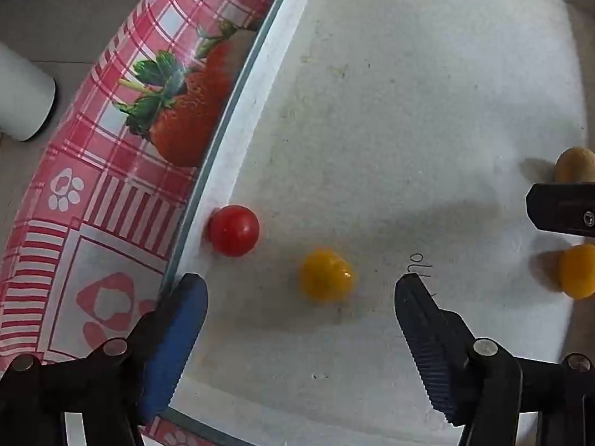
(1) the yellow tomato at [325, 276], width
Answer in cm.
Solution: roughly 2.1 centimeters
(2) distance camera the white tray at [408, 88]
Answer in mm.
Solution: roughly 152 millimeters
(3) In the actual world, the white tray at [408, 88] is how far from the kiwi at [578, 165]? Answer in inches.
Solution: roughly 3.5 inches
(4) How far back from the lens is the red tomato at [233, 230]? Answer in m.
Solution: roughly 0.127 meters
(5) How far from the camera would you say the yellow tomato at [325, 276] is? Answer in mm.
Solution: roughly 122 millimeters
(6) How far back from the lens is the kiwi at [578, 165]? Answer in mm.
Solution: roughly 115 millimeters
